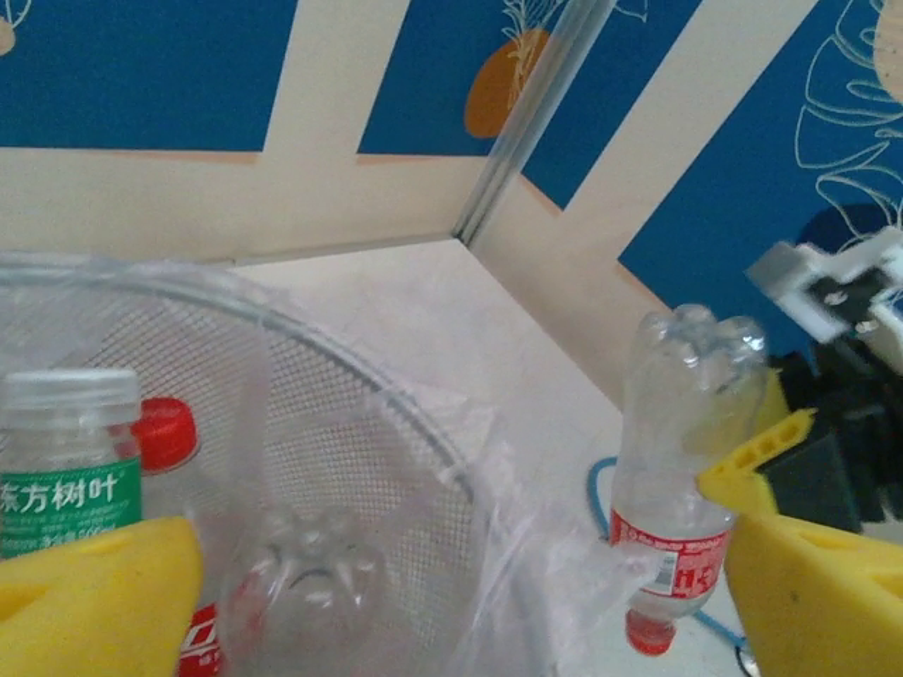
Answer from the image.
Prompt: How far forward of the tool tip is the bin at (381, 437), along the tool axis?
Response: It's 112 mm.

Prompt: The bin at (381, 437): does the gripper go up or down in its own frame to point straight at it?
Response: Go down.

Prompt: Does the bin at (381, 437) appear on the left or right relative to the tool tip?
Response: I'd say left.

